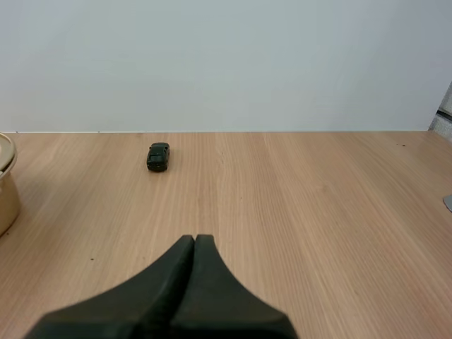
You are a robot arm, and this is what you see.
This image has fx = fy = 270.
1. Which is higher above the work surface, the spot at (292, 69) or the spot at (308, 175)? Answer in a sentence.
The spot at (292, 69) is higher.
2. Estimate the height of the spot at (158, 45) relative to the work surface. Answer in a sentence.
It's 0.144 m up.
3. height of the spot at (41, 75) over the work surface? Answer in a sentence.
It's 0.099 m up.
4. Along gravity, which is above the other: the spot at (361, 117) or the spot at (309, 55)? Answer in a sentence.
It's the spot at (309, 55).
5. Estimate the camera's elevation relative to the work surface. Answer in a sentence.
It's 0.221 m up.
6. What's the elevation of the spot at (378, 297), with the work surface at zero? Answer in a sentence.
It's 0.000 m up.
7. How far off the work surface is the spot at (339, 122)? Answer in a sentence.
Its height is 0.018 m.
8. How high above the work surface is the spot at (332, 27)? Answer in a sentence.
It's 0.172 m up.
